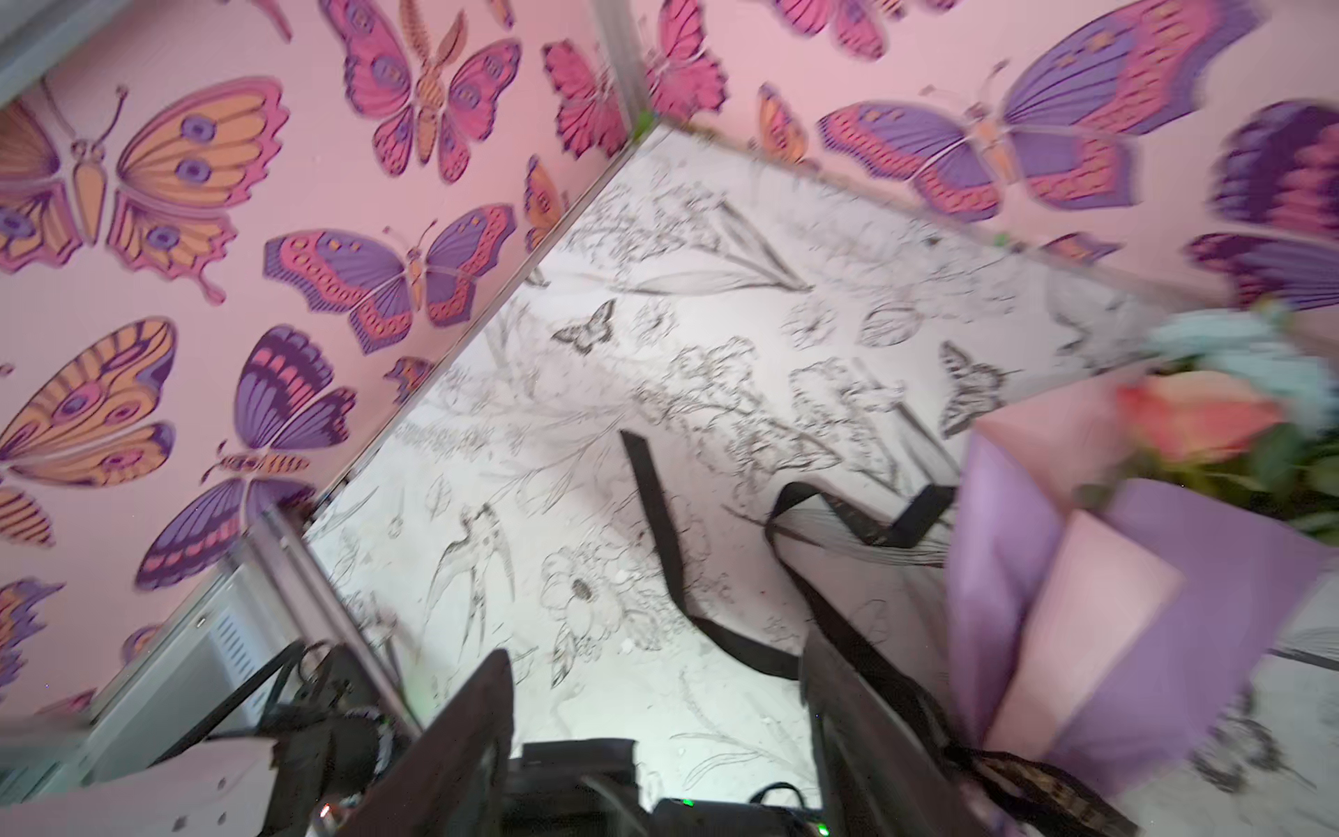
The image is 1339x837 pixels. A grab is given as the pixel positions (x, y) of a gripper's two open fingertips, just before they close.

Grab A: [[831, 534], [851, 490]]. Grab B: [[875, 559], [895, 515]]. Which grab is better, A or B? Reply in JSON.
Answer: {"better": "A", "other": "misses"}

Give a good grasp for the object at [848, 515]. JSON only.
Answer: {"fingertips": [[830, 531], [852, 491]]}

